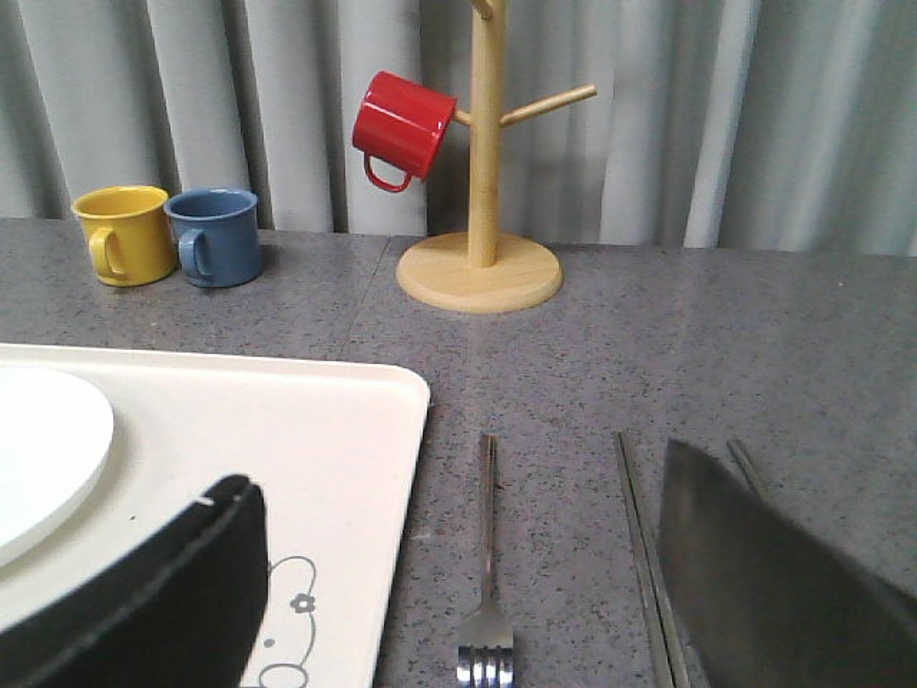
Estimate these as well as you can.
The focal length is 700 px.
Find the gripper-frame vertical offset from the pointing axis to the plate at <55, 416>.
down 136 mm
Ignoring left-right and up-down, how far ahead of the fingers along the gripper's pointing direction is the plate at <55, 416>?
294 mm
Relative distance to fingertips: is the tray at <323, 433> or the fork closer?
the fork
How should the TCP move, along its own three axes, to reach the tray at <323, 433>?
left 86 mm; down 144 mm; forward 287 mm
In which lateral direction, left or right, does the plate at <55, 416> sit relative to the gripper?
left
